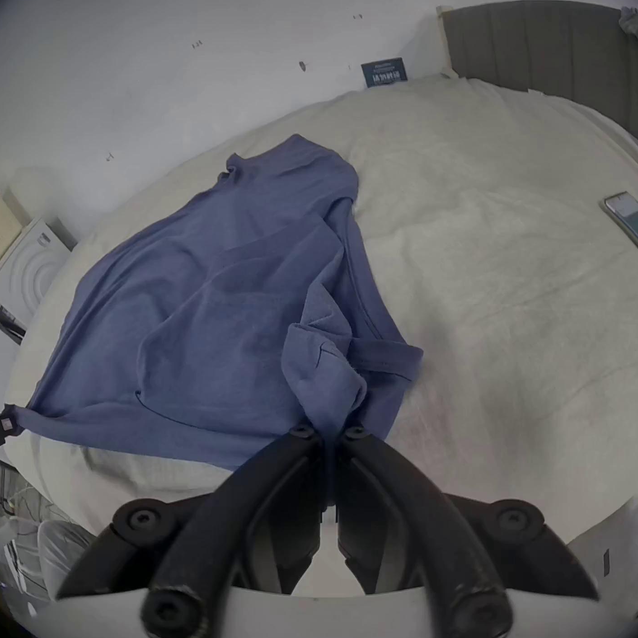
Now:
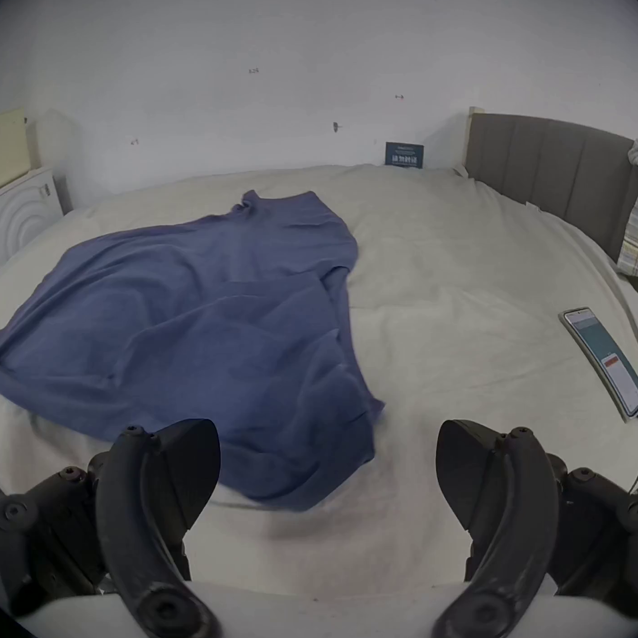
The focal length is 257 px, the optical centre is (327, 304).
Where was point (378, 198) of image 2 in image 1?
[368, 119]
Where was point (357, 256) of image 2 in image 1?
[358, 183]
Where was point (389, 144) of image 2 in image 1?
[365, 66]
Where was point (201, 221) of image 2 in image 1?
[191, 203]
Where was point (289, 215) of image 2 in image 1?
[277, 164]
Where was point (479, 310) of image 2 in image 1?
[511, 209]
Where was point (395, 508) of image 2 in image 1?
[455, 472]
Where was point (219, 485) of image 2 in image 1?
hidden
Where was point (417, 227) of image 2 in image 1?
[418, 135]
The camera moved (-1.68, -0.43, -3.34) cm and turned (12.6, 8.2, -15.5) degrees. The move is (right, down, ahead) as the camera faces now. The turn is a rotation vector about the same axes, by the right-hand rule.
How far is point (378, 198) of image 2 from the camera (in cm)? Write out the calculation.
In image 1: (368, 119)
Lens distortion: too large to triangulate
Estimated depth ≈ 53.5 cm
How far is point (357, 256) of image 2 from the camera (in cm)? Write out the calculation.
In image 1: (358, 183)
Lens distortion: too large to triangulate
Estimated depth ≈ 33.3 cm
